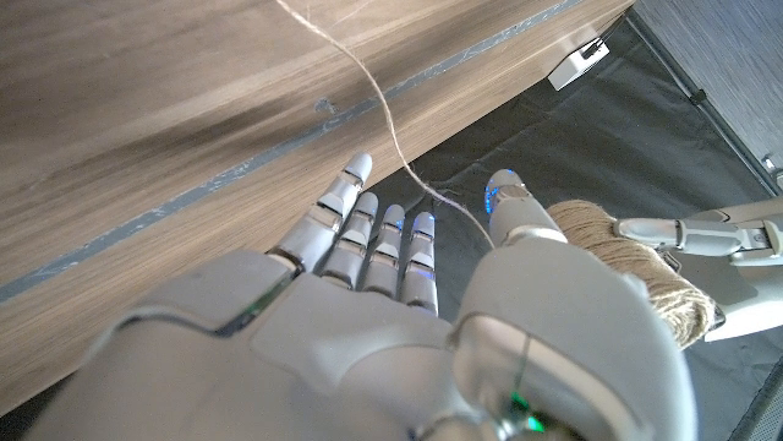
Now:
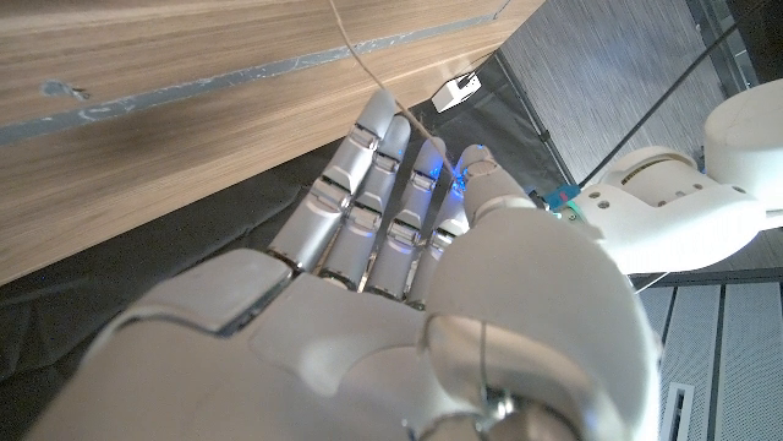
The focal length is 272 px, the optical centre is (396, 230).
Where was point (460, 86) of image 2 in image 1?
[586, 55]
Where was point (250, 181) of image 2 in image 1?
[386, 181]
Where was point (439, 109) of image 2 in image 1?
[558, 86]
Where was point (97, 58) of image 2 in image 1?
[351, 73]
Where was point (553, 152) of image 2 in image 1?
[711, 116]
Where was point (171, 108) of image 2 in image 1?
[371, 113]
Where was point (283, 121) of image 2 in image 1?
[429, 118]
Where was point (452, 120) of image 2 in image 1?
[571, 96]
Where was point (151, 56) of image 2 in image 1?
[380, 66]
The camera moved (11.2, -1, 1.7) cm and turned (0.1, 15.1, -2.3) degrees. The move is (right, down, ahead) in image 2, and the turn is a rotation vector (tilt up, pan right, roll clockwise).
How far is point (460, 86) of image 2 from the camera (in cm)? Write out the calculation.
Same point in image 1: (586, 55)
Lens distortion: small, but non-square pixels can throw off triangulation
Estimated depth ~ 75.2 cm
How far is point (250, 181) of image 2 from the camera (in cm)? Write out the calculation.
Same point in image 1: (386, 181)
Lens distortion: small
With the camera's turn undone = (386, 181) rotated by (-0.1, -15.1, 2.3) degrees = (314, 177)
Parallax in x = 314 - 250 = 64 px
Pixels from centre = 314 - 396 = -82 px
Depth = (focal length * move right - pixels from centre * move ahead) / parallax = (272 * 11.2 - (-82) * 1.7) / 64 = (3046.4 - (-139.4)) / 64 = 3185.8 / 64 = 49.8 cm
